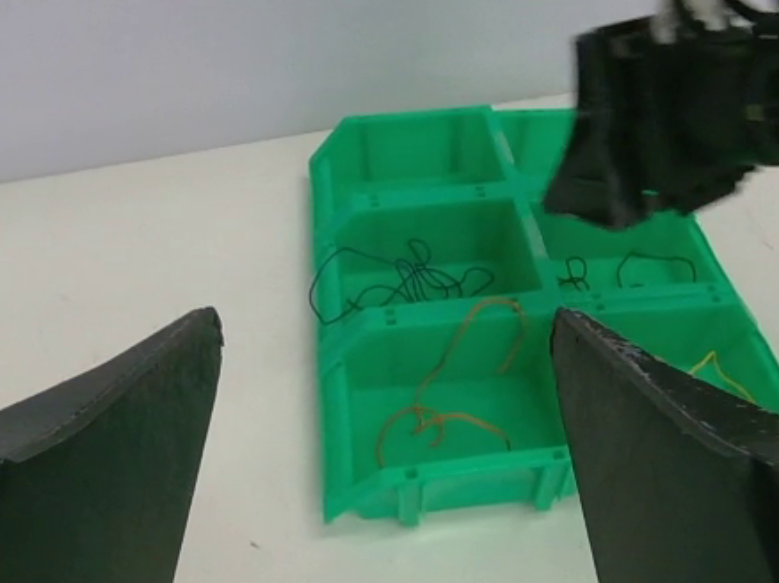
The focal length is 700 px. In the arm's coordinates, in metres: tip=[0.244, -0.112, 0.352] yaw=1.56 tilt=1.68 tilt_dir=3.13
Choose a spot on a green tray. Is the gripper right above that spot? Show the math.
Green tray: pixel (433, 228)
Where the gripper would land: below the picture
Error right in the picture ≈ 0.033 m
Error up in the picture ≈ 0.334 m
Picture right, in the arm's axes = (cos(yaw), sin(yaw)) = (cos(1.56), sin(1.56)) = (0.011, 1.000)
Picture up, in the arm's axes = (-sin(yaw), cos(yaw)) = (-1.000, 0.011)
Move = error right * picture right + error up * picture up = 0.033 * (0.011, 1.000) + 0.334 * (-1.000, 0.011) = (-0.334, 0.037) m
Goal = tip + move = (0.244, -0.112) + (-0.334, 0.037) = (-0.090, -0.075) m
Distance to move = sqrt((-0.334)^2 + 0.037^2) = 0.336 m
Lined up (within 0.02 m)? 0.336 >= 0.02, so no
